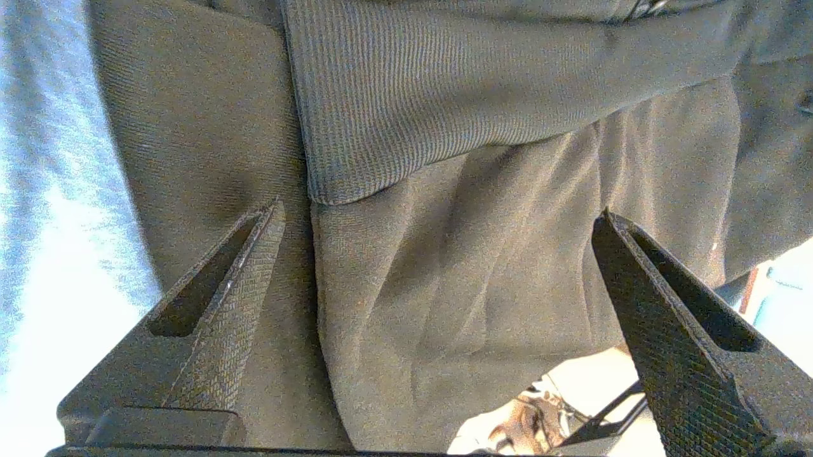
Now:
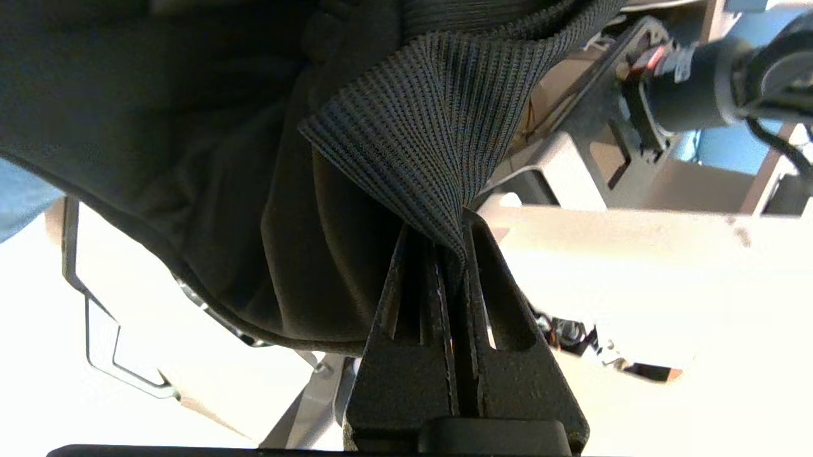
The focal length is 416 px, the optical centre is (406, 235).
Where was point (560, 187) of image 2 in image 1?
out of view
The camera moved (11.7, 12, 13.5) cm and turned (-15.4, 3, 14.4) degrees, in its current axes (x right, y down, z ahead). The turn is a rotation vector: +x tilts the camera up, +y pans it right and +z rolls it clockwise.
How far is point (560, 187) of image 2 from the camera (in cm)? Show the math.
In image 1: out of view, so can't triangulate
Depth by eye ≈ 38.8 cm
